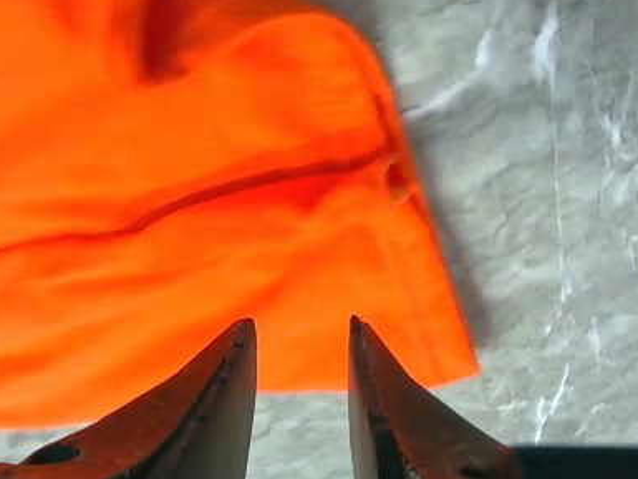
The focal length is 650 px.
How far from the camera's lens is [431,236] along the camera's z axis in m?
0.211

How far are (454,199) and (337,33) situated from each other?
0.071m

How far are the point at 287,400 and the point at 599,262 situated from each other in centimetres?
15.2

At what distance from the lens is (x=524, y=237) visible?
0.215 meters

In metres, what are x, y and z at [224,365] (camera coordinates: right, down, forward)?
(-0.016, 0.022, 0.112)

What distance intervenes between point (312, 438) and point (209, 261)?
0.422ft

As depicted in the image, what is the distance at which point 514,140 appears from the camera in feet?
0.631

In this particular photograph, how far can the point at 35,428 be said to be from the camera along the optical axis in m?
0.338

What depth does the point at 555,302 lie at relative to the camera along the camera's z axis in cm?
23.1

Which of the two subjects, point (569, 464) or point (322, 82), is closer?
point (569, 464)

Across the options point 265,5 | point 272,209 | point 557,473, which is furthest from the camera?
point 272,209

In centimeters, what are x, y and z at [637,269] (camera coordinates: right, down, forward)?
(10.6, 1.0, 21.5)

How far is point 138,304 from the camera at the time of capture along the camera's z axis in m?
0.257

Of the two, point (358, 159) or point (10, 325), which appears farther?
point (10, 325)

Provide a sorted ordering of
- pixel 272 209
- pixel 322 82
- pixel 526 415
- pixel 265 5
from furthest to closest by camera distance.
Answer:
pixel 526 415 → pixel 272 209 → pixel 322 82 → pixel 265 5

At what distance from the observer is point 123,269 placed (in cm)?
24.5

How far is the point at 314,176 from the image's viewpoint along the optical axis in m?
0.207

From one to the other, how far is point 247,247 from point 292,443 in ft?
0.459

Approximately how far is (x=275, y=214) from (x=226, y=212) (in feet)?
0.059

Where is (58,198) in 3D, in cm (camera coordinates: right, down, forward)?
(-9.2, -1.5, 23.1)

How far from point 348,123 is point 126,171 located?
7.9 centimetres

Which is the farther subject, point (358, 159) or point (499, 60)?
point (358, 159)

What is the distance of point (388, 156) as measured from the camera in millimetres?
193
